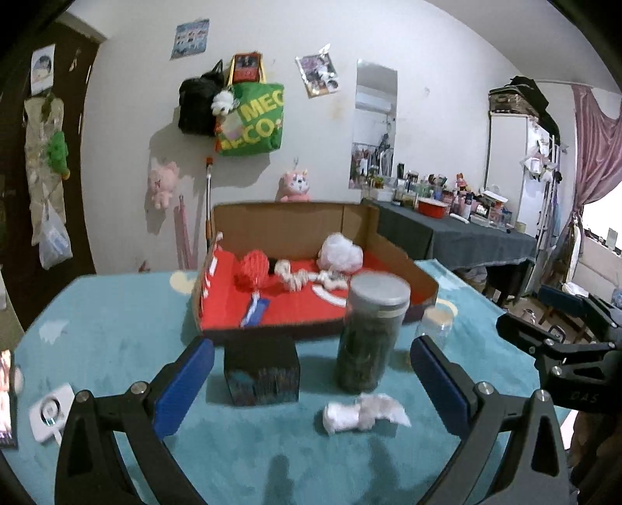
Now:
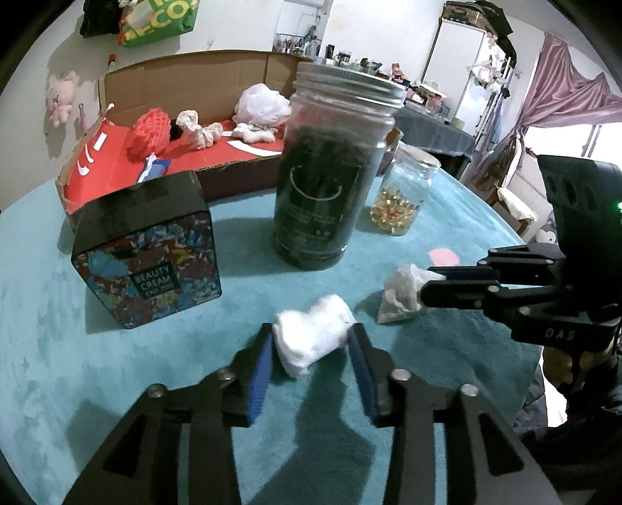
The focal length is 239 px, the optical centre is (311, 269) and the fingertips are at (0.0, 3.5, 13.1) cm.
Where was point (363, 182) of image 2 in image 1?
[385, 351]
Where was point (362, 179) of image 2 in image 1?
[384, 349]
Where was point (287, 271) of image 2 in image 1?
[340, 393]
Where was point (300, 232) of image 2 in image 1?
[349, 374]
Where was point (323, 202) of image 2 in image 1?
[359, 363]
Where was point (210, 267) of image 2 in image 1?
[295, 386]
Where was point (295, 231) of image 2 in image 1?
[346, 373]
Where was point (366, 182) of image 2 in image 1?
[387, 352]
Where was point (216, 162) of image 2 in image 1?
[303, 314]
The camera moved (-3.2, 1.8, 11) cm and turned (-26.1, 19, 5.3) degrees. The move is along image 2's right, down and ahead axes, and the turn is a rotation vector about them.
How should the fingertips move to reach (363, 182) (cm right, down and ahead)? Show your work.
In image 1: (385, 351)
Lens distortion: too large to triangulate
Depth by eye ~ 12.0 cm
Right of the camera ~ 2.8 cm
Down from the camera ~ -4.7 cm
From the fingertips = (right, down, depth) - fingertips = (2.8, -4.7, 12.0) - (0.0, 3.5, 13.1) = (2.8, -8.2, -1.1) cm
Would closing now pinch that exact spot? no
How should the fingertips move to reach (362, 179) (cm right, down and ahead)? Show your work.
In image 1: (384, 349)
Lens distortion: too large to triangulate
Depth by eye ~ 11.9 cm
Right of the camera ~ 2.7 cm
Down from the camera ~ -4.8 cm
From the fingertips = (right, down, depth) - fingertips = (2.7, -4.8, 11.9) - (0.0, 3.5, 13.1) = (2.7, -8.3, -1.2) cm
Would closing now pinch that exact spot? no
